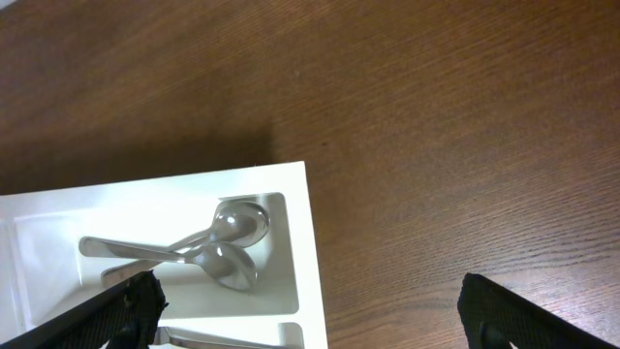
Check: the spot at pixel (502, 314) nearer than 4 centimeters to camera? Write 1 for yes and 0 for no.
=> 0
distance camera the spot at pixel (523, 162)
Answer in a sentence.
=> I'd say 25.6 centimeters.
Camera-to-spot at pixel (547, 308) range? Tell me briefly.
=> 25.9 centimeters or so.
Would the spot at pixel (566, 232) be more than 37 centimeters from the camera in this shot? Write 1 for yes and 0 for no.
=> 0
